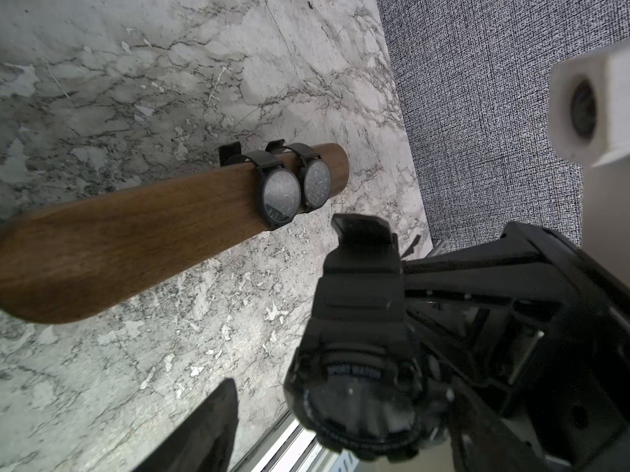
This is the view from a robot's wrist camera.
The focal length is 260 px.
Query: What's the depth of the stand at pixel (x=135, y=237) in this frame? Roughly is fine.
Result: 6 inches
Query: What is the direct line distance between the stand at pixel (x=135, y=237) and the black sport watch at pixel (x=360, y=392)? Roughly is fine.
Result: 5 inches
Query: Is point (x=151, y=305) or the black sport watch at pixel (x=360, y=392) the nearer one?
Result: the black sport watch at pixel (x=360, y=392)
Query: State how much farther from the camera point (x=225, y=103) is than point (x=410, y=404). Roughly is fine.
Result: 8 inches
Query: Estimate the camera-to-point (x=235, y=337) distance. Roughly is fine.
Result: 10 inches
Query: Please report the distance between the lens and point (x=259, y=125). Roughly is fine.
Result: 12 inches
